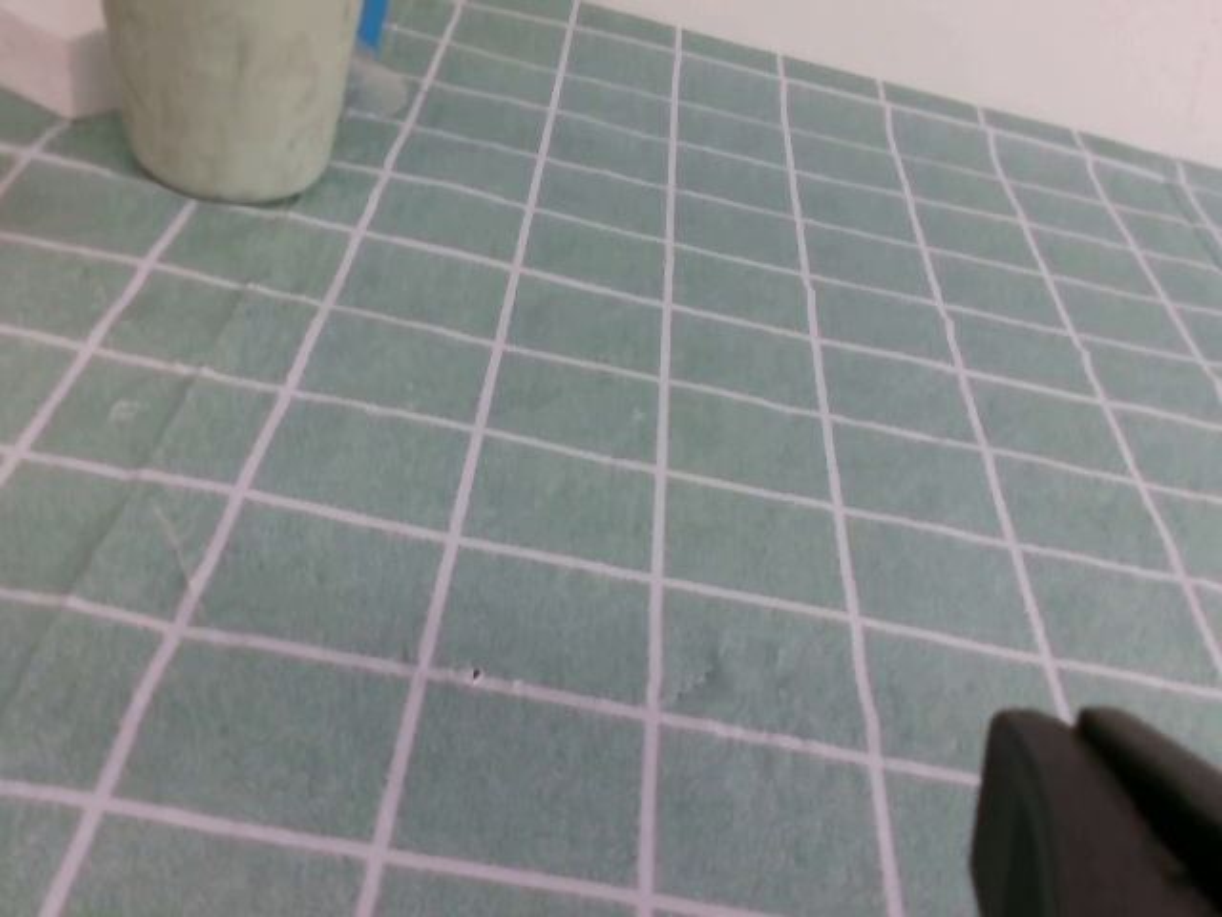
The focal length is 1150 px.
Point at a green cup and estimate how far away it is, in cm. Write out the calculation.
Position in the image: (231, 98)
Edges: (121, 101), (342, 101)
Apparent span = 342 − 121 = 221 px
Actual span ≈ 6.2 cm
Distance from the camera = focal length × actual span ÷ apparent span = 1150 × 6.2 ÷ 221 = 32.3 cm
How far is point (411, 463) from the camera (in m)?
0.281
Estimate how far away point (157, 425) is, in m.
0.271
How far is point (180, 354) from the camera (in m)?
0.292
